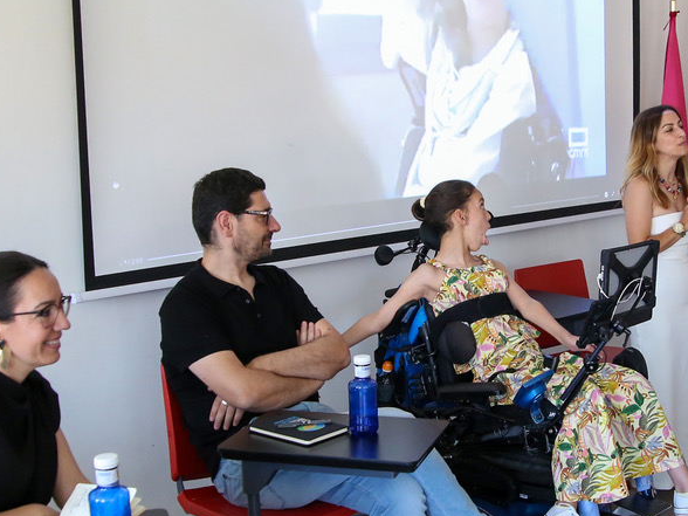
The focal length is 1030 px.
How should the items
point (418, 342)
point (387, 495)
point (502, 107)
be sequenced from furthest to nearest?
1. point (502, 107)
2. point (418, 342)
3. point (387, 495)

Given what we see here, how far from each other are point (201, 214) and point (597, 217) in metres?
2.69

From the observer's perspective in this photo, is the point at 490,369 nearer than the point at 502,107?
Yes

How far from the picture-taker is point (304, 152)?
3.77 m

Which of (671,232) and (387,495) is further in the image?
(671,232)

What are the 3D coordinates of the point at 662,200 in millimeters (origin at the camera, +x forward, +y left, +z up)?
(3917, -1252, 226)

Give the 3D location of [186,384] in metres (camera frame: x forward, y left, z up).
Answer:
(2.87, 0.42, -0.34)

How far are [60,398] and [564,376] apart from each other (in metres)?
1.55

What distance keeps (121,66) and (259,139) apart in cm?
56

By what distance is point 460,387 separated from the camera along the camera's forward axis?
297cm

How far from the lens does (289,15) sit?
368cm

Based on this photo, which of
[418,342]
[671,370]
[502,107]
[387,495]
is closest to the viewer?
[387,495]

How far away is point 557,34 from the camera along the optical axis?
476 cm

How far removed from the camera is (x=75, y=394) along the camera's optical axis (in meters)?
3.27

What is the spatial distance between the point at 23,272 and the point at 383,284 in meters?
2.07

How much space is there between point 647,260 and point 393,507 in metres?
1.19

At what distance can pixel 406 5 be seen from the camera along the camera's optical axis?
4069 millimetres

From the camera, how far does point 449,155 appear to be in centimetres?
431

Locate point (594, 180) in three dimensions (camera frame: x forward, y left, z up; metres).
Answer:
(5.10, -1.27, 0.39)

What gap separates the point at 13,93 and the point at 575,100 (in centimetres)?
277

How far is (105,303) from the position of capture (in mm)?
3327

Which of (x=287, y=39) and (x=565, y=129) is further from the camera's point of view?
(x=565, y=129)

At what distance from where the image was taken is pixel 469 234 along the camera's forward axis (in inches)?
129
